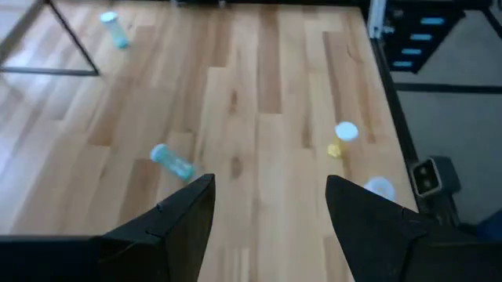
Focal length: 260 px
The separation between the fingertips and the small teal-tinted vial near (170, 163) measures 0.28 metres.
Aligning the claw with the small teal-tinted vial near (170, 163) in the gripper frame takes 0.13 metres to the left and 0.10 metres down.
